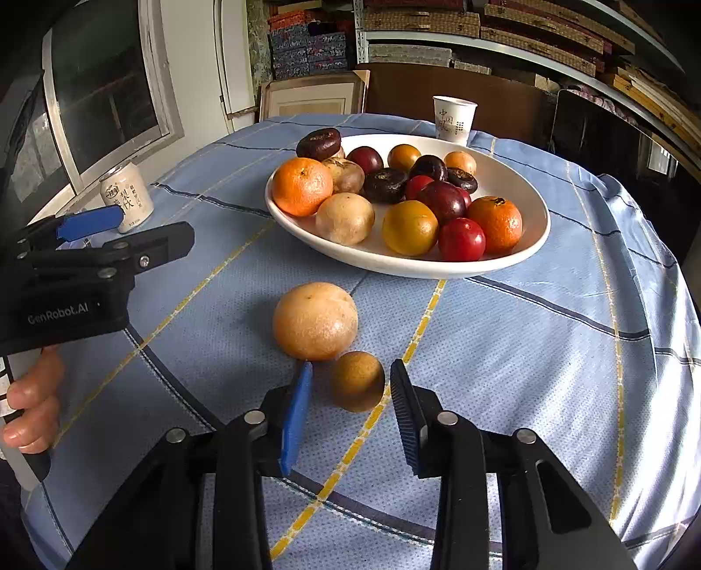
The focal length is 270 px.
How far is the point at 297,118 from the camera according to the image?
0.539 m

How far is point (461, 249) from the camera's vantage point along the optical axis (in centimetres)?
15.5

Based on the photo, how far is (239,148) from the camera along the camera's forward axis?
416 millimetres

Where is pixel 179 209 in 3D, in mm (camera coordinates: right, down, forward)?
(-224, -115, 283)

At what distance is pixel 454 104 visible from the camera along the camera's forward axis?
0.309 metres

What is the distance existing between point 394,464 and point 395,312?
9.0 cm

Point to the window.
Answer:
[104,96]

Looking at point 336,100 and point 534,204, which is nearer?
point 534,204

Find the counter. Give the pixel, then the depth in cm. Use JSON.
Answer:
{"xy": [547, 350], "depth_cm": 13.9}

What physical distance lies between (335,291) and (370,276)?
0.162 feet

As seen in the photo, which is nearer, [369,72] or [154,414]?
[154,414]

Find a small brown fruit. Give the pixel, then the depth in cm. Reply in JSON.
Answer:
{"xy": [357, 380], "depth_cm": 11.4}

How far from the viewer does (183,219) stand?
266 mm

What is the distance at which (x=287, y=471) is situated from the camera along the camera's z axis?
0.064 metres

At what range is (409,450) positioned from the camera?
75 millimetres

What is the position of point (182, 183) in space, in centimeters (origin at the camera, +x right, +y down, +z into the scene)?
(-27.3, -18.5, 34.1)

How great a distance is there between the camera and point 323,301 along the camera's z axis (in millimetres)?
134

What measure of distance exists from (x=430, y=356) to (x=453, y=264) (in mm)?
52

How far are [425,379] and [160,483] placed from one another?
12.9 centimetres

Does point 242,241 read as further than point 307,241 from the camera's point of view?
Yes
